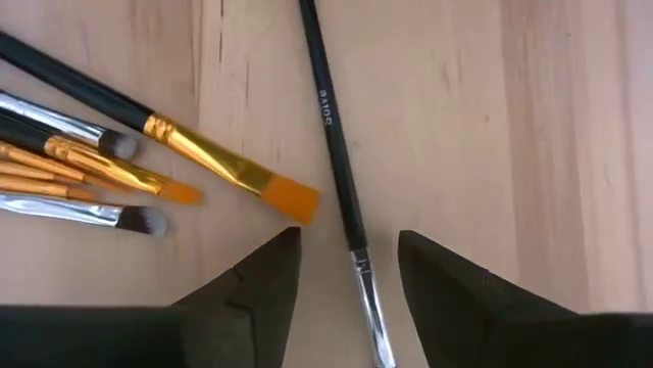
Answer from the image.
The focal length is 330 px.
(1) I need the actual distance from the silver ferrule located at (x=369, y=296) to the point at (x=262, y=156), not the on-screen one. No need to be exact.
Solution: 6 centimetres
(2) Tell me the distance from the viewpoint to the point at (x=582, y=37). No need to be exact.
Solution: 13 centimetres
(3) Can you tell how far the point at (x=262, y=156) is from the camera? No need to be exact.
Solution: 11 centimetres
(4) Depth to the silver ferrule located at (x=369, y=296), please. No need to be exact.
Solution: 11 centimetres
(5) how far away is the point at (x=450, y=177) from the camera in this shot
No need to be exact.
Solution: 12 centimetres
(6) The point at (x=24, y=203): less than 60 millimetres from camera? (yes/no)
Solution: No
